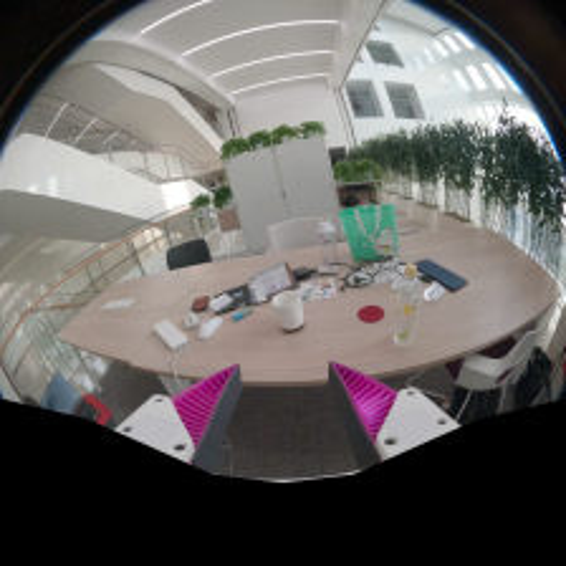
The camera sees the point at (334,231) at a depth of 0.98m.
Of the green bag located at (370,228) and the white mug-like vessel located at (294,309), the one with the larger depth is the green bag.
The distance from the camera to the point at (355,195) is 3.25m.
